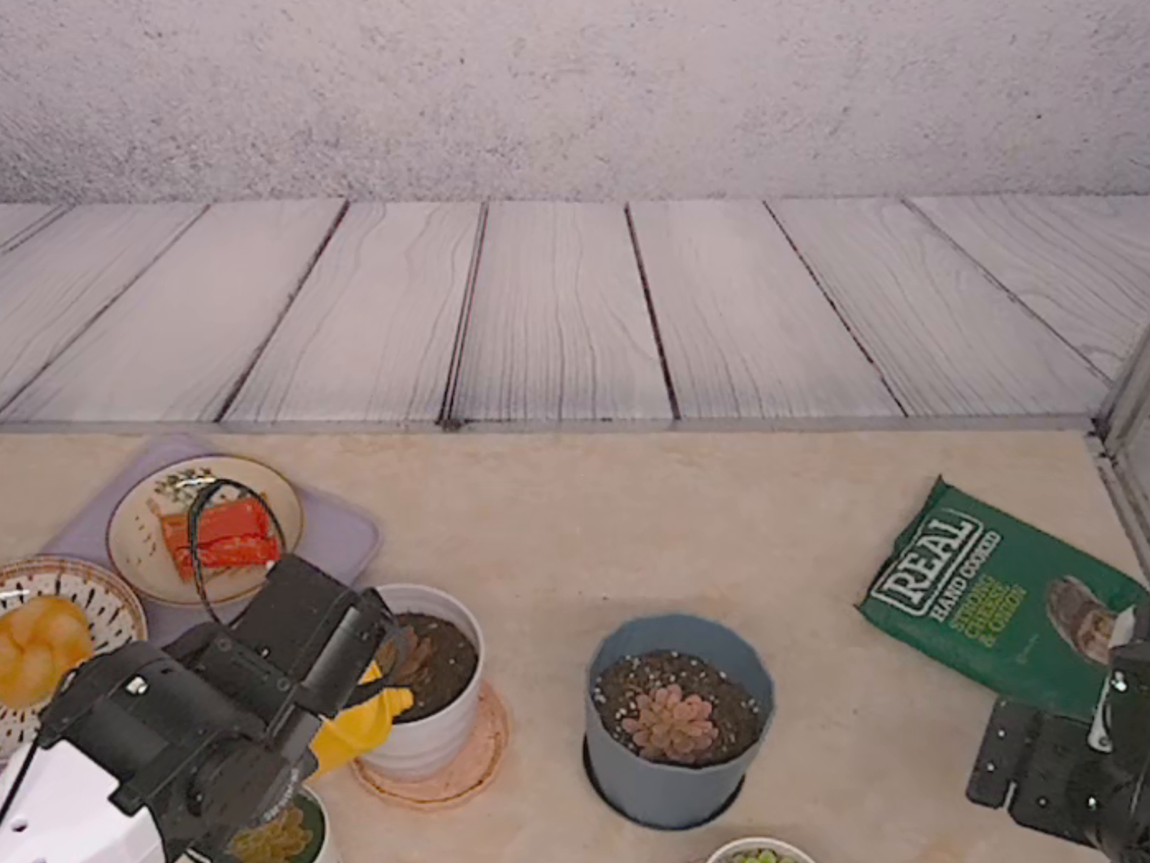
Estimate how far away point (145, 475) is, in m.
1.164
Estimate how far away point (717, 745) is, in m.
0.904
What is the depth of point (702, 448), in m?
1.228
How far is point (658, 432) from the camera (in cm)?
125.1
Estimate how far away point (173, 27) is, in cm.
96.3
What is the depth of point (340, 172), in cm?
106.2
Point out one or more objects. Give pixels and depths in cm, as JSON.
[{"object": "lavender placemat", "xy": [338, 542], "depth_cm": 114.7}, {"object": "green chips bag", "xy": [1028, 606], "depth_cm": 105.4}, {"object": "blue-grey pot pink succulent", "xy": [679, 713], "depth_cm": 89.8}]
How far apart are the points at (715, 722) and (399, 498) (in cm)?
40.2
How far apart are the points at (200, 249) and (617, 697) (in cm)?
54.6
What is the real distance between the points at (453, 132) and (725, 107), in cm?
22.2
